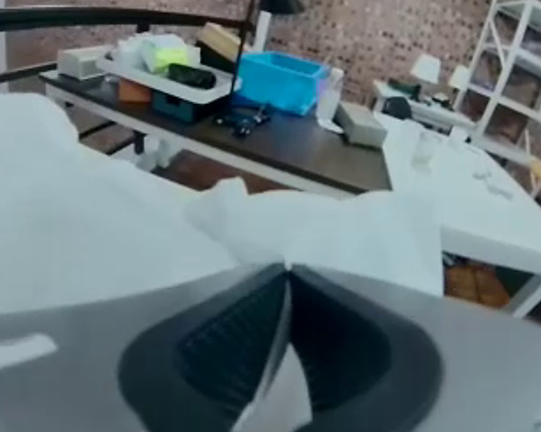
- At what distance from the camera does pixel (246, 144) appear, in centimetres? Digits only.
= 63
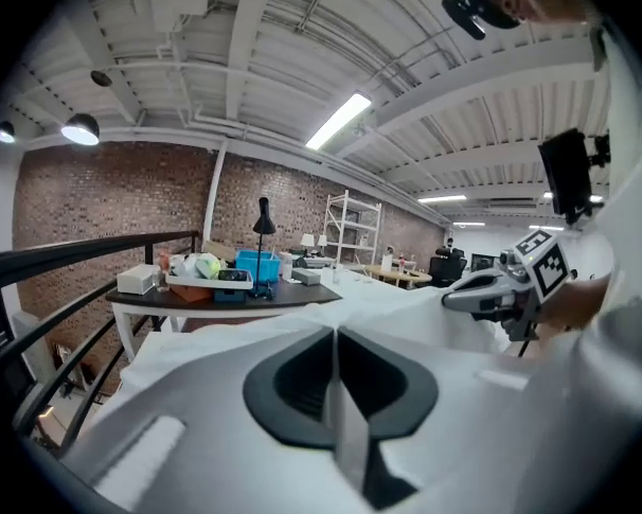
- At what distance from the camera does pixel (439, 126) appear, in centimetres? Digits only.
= 160
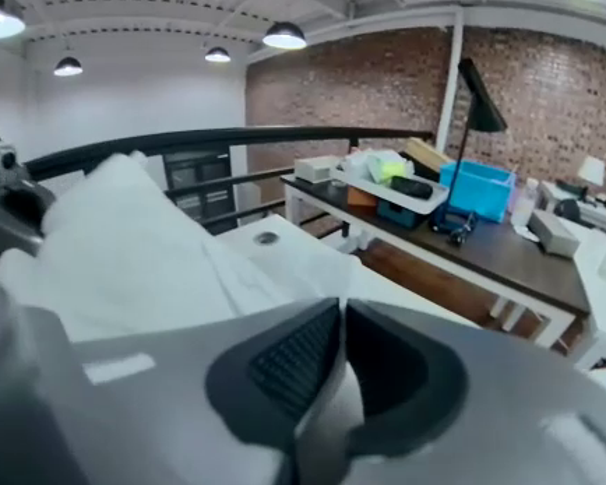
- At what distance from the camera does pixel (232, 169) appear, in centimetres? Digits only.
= 637
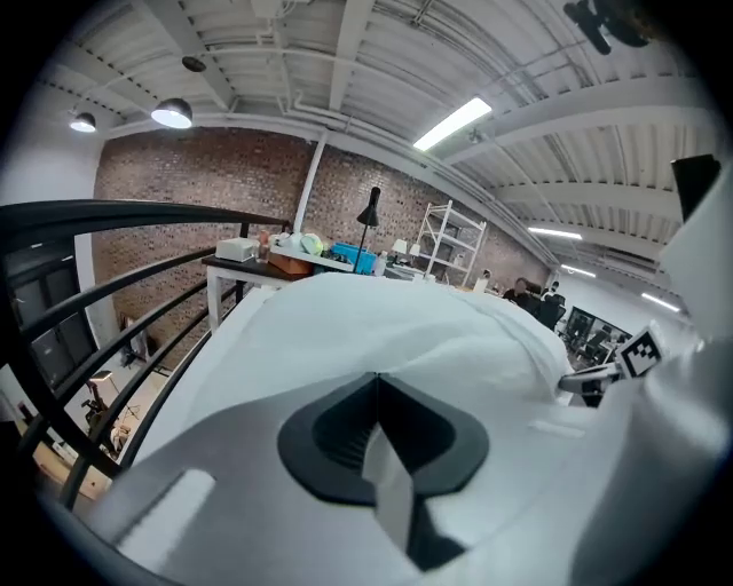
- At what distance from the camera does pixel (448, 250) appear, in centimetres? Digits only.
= 347
